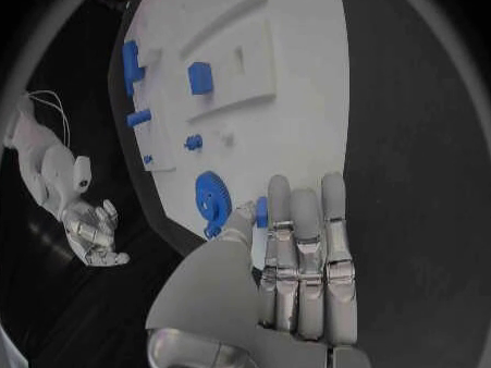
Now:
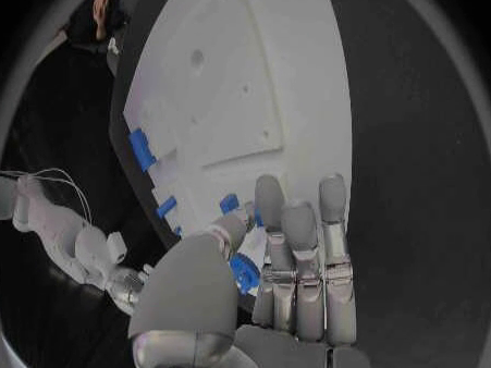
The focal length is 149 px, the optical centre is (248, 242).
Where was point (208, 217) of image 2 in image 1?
[180, 126]
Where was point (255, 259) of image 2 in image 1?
[226, 178]
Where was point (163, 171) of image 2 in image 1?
[147, 84]
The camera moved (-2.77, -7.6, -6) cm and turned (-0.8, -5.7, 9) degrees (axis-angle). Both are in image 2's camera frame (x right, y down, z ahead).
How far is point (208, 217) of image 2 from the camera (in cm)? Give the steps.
In image 1: (180, 126)
Lens distortion: too large to triangulate
Depth by eye ≈ 22.4 cm
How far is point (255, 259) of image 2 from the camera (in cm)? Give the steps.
In image 1: (226, 178)
Lens distortion: too large to triangulate
Depth by eye ≈ 22.0 cm
